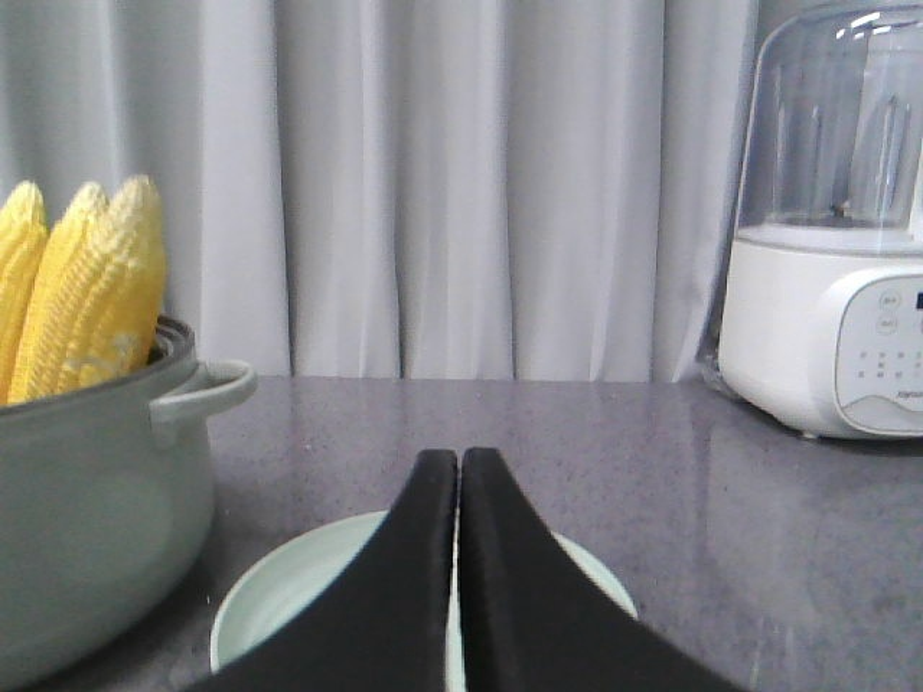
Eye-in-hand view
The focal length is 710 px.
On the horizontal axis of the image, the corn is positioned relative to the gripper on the left.
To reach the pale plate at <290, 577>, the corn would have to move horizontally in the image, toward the right.
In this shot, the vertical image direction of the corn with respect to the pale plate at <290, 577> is up.
